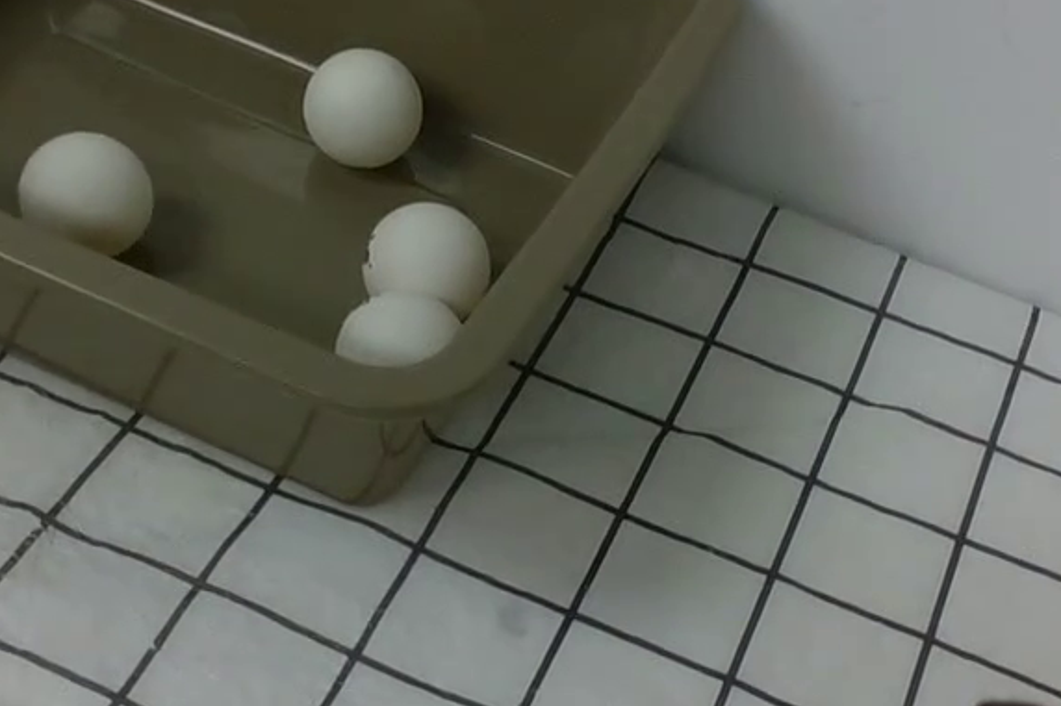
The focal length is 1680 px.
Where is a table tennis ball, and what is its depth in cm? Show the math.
Location: (82, 176)
Edges: (28, 160), (151, 216)
Apparent size = √((151 - 28)² + (216 - 160)²) = 135 px
Physical size ≈ 4.1 cm
Depth = focal length · physical size / apparent size = 1680 · 4.1 / 135 = 51.0 cm
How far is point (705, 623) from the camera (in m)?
0.48
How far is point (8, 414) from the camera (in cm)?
49.6
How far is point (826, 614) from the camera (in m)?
0.48
